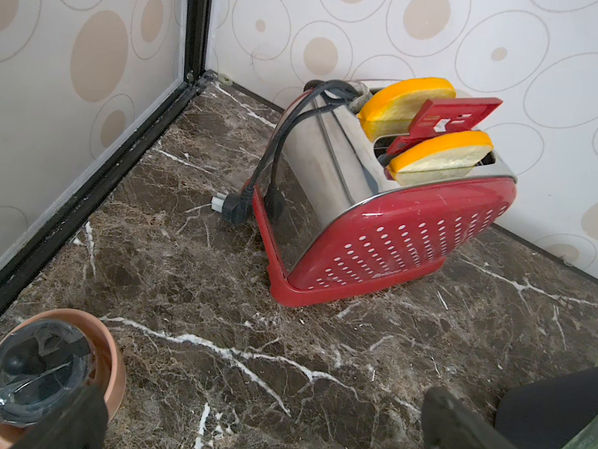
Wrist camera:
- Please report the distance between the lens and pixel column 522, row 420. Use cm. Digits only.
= 40.9
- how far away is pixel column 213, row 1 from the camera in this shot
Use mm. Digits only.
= 524
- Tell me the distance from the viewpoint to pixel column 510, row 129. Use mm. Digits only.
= 553
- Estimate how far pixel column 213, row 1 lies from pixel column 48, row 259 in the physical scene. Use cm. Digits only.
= 45.1
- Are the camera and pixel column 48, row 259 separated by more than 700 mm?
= No.
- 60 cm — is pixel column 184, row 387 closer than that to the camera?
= Yes.
